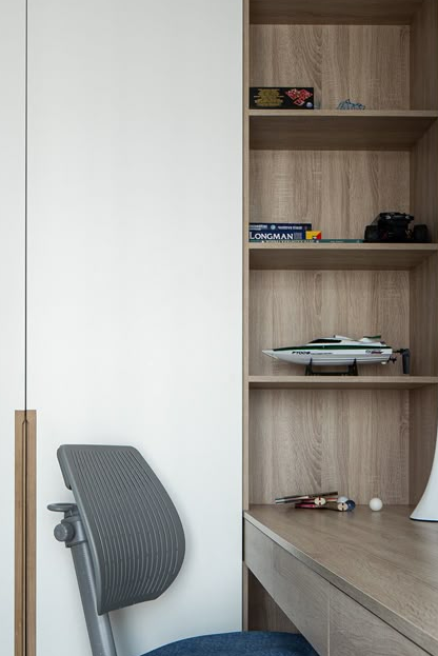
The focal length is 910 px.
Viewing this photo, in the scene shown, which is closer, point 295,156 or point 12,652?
point 12,652

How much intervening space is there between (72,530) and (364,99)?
1797 millimetres

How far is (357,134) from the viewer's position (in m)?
2.98

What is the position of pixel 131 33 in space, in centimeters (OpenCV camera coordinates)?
(-27, -89, 282)

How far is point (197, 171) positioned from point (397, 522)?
1.20 metres

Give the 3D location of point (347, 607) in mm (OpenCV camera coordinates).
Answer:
(183, 395, 1278)

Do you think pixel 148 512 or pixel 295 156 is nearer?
pixel 148 512

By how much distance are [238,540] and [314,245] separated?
907 millimetres

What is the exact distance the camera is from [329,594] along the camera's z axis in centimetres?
142

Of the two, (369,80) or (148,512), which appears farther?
(369,80)

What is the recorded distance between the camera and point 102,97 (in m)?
2.80

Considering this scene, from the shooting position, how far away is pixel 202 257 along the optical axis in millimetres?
2765

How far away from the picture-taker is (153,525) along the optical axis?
242 cm

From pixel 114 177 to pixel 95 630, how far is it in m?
1.33

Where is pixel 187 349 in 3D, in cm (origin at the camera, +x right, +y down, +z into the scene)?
(-9, 6, 273)

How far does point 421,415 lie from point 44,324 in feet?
3.99

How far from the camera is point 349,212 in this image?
10.3 ft

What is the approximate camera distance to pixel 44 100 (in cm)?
278

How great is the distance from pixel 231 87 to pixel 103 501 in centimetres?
133

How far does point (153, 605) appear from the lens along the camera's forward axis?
2636 millimetres

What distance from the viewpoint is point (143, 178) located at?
278cm
